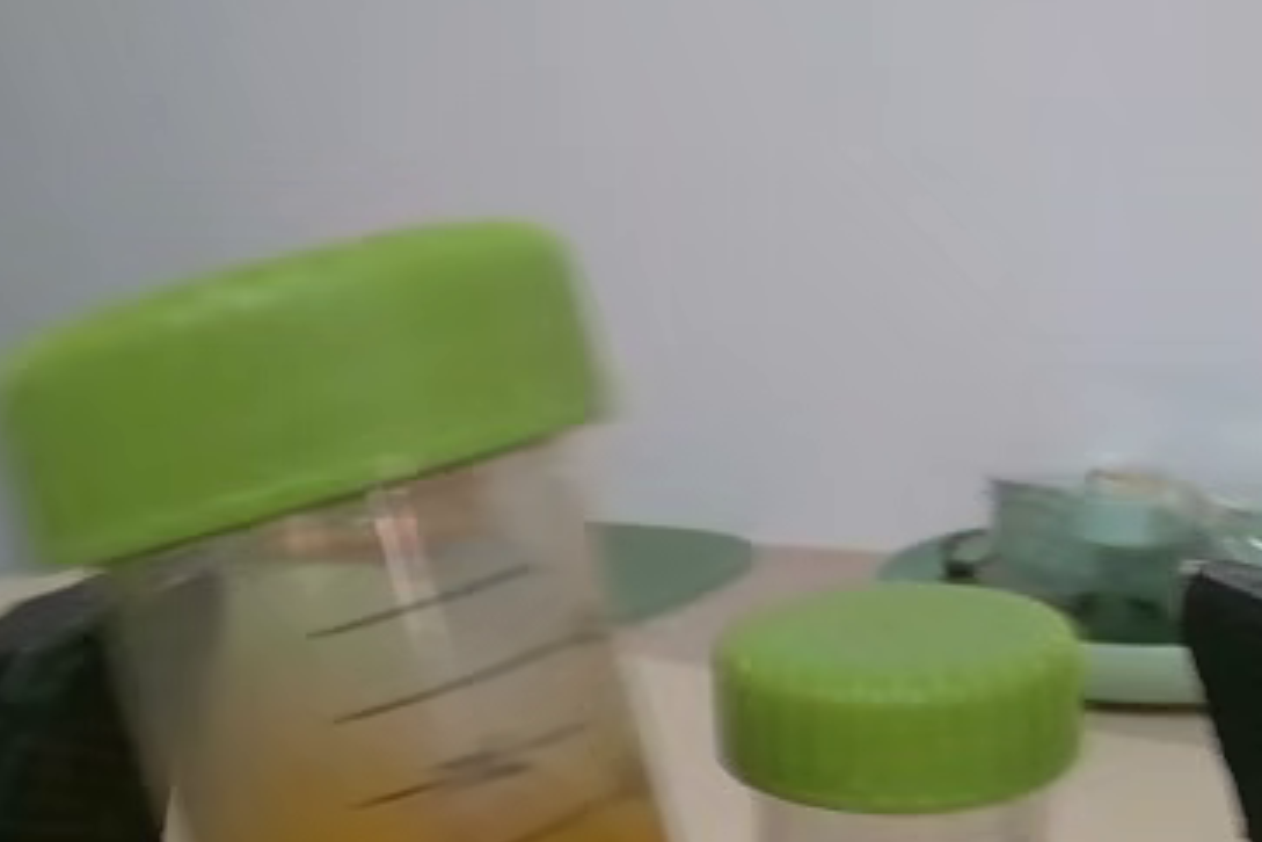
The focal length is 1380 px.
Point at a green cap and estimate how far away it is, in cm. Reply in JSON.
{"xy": [231, 398], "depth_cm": 7.5}
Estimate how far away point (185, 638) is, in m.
0.080
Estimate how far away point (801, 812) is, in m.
0.129
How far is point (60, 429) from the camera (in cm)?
7.9
